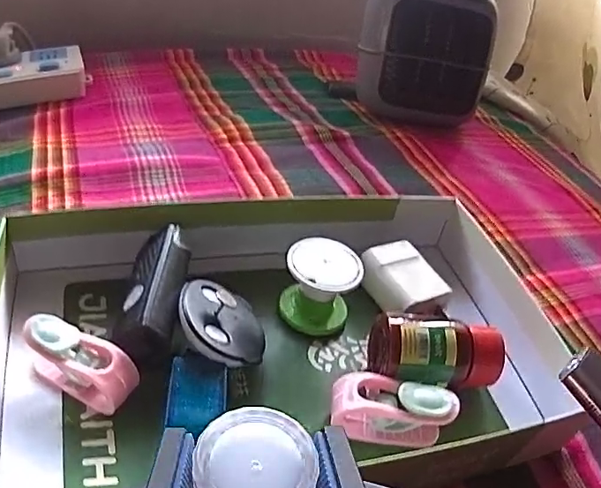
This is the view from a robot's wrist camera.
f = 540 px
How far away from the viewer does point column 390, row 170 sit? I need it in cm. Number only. 39.9
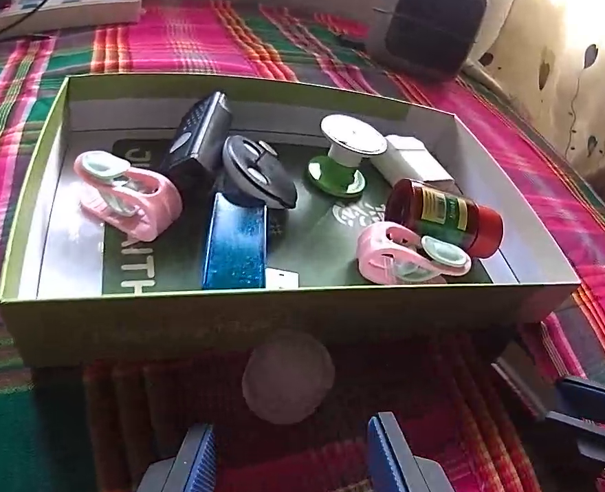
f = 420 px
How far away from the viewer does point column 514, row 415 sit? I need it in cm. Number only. 15.9
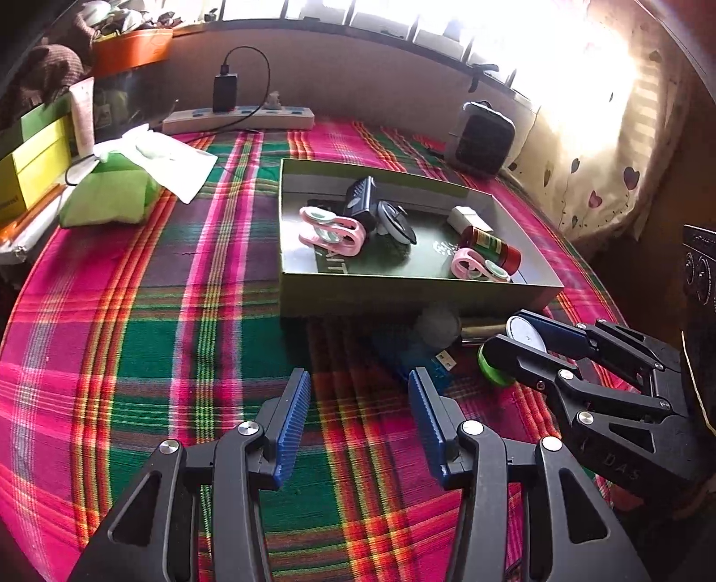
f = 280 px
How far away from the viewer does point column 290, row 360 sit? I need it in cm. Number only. 14.2
